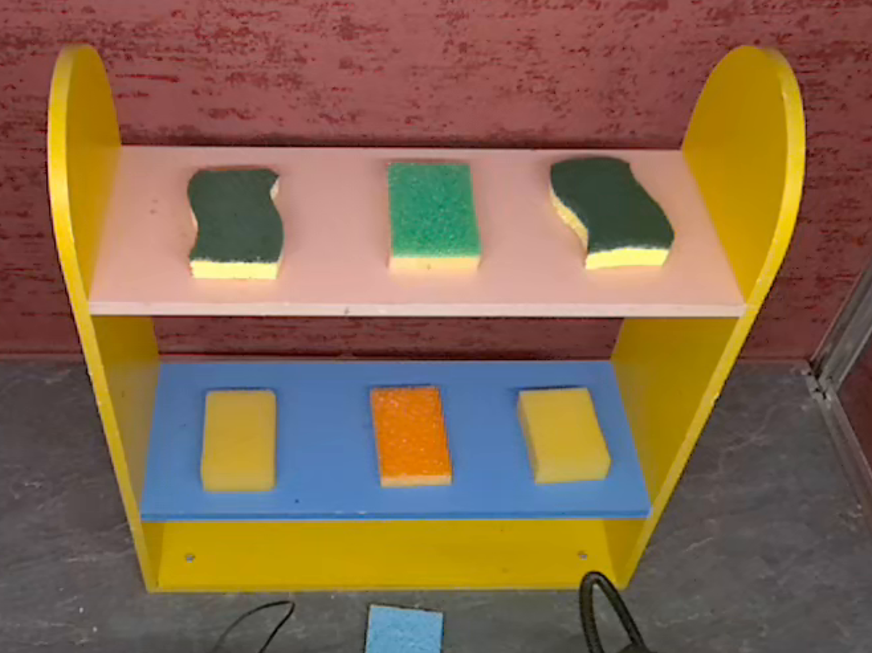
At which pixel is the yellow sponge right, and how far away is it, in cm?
(567, 441), 93.7 cm
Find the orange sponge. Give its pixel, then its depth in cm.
(412, 443), 94.3 cm
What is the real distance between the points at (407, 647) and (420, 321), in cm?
45.9
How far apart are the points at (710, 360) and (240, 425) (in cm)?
44.2
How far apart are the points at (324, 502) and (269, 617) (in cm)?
16.4
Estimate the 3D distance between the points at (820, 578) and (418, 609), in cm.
44.3
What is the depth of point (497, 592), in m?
1.02
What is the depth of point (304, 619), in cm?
100.3
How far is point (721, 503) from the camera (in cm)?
110.4
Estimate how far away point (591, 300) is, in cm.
72.1
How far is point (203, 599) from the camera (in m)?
1.03
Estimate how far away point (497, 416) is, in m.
0.98
